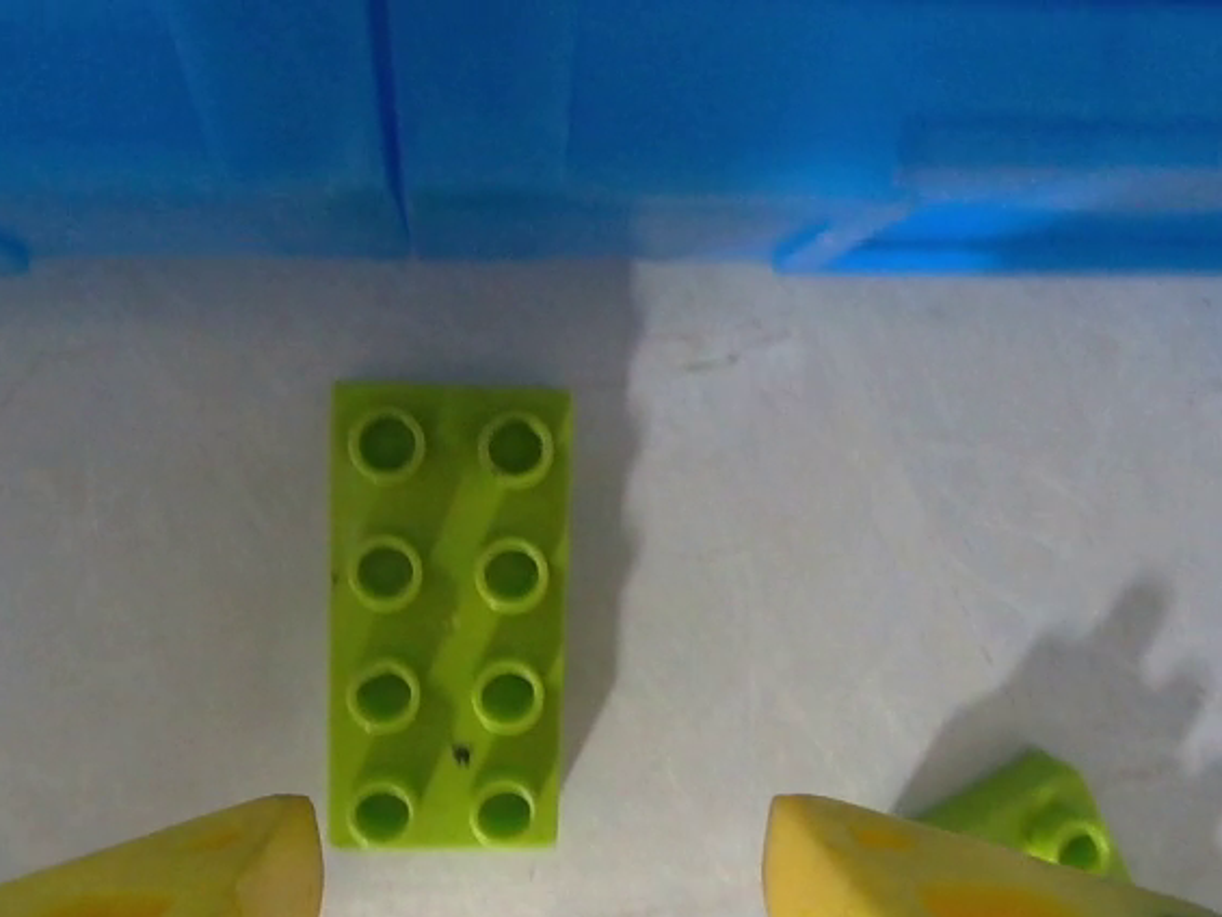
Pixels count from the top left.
What gripper opening do I need for the green lego at pixel <448, 474> (mm)? No need to be exact.
Approximately 30 millimetres

Estimate the physical length of the green lego at pixel <448, 474> from the picture. (Unit: mm) No need to be exact.
Approximately 62 millimetres

Say the depth of the green lego at pixel <448, 474>. (Unit: mm) No need to be exact.
Approximately 110 millimetres

